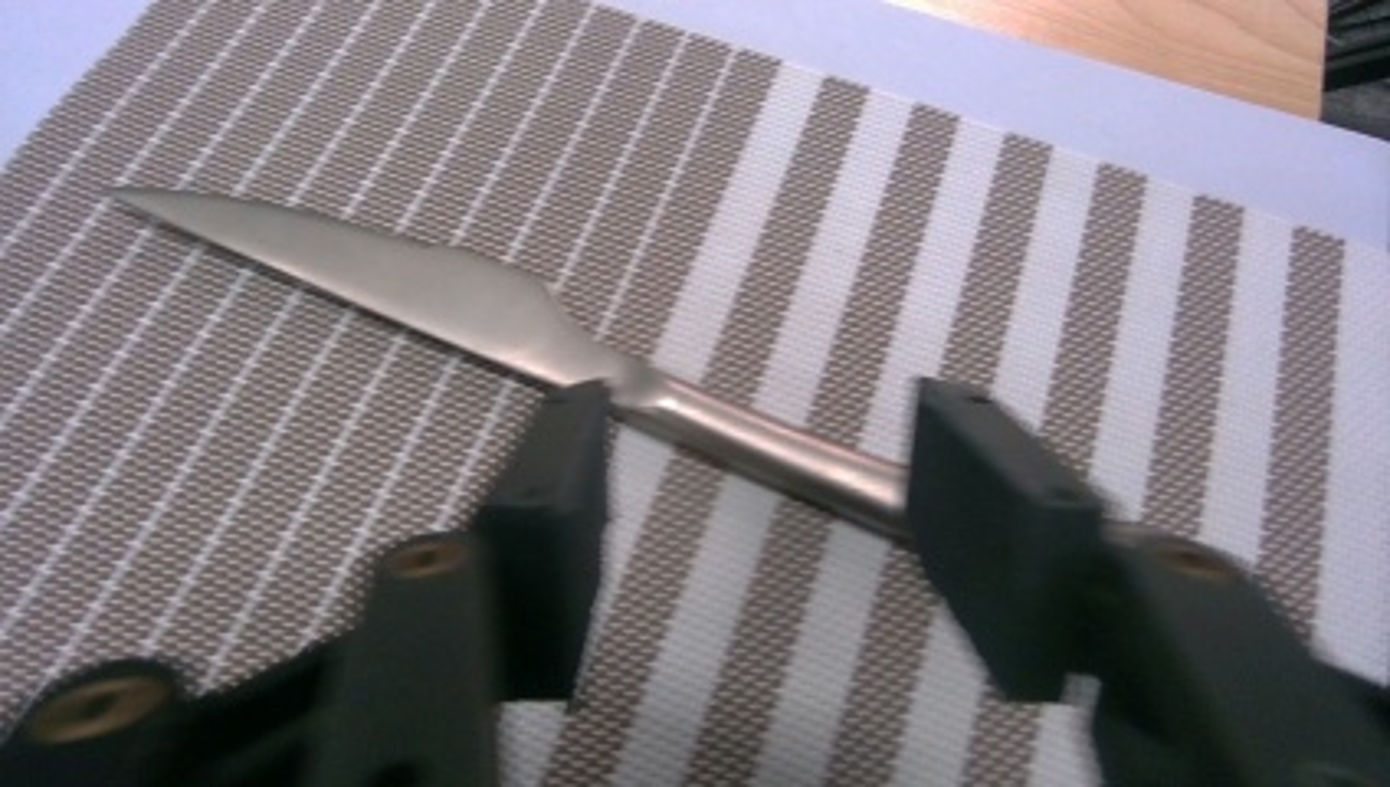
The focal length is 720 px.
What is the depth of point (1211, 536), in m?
0.139
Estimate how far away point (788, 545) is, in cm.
13.5
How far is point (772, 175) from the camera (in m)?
0.163
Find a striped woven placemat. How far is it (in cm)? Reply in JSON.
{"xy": [804, 237], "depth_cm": 15.8}
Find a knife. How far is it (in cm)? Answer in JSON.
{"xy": [437, 286], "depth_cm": 14.7}
